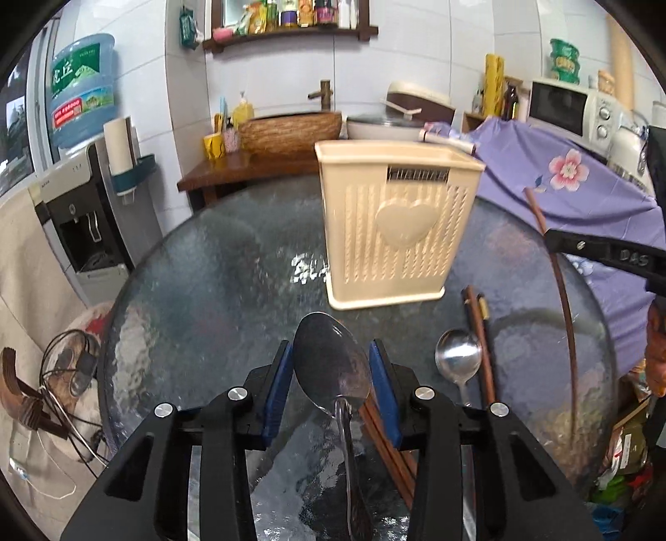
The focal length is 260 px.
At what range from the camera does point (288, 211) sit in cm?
45.8

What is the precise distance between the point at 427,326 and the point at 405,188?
0.143m

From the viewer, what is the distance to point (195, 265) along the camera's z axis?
33.9 centimetres

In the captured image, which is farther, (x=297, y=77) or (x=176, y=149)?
(x=297, y=77)

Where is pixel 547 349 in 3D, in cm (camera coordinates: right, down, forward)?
(24.9, 8.1, 20.9)

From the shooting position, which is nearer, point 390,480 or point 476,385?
point 390,480

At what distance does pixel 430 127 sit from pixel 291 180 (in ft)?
2.017

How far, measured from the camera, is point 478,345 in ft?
0.662

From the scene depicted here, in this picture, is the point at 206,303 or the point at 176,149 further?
the point at 176,149

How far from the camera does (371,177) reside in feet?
0.582

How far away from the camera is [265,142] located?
2.374ft

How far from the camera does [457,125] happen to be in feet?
3.548

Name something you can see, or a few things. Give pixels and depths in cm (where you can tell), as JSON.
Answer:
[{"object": "glass table", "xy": [200, 291]}, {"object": "spoon", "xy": [331, 366], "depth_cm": 11.5}, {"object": "cream holder", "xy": [396, 225], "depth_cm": 20.7}]

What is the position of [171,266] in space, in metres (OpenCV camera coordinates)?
(-0.248, -0.020, 0.338)

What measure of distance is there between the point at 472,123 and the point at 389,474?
1.472m

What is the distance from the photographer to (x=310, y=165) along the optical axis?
0.741 m

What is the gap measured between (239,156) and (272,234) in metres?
0.704

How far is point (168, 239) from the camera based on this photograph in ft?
1.322
